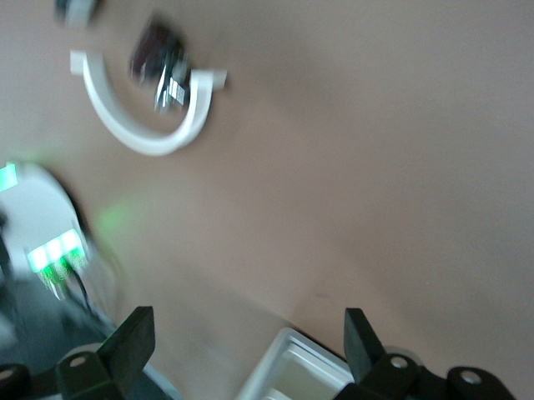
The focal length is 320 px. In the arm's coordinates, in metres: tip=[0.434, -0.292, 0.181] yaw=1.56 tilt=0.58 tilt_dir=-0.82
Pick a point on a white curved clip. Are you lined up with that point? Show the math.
White curved clip: at (142, 139)
Where the gripper would land: (338, 187)
Offset right in the image ≈ -0.231 m
Offset up in the image ≈ 0.028 m
Image right, in the arm's axes = (cos(yaw), sin(yaw)) = (cos(1.56), sin(1.56)) = (0.011, 1.000)
Image up, in the arm's axes = (-sin(yaw), cos(yaw)) = (-1.000, 0.011)
Move = offset right * image right + offset up * image up = -0.231 * (0.011, 1.000) + 0.028 * (-1.000, 0.011) = (-0.031, -0.231) m
Goal = tip + move = (0.434, -0.292) + (-0.031, -0.231) = (0.403, -0.523) m
Distance to move = sqrt((-0.031)^2 + (-0.231)^2) = 0.233 m
Lined up (within 0.02 m)? 0.233 >= 0.02, so no
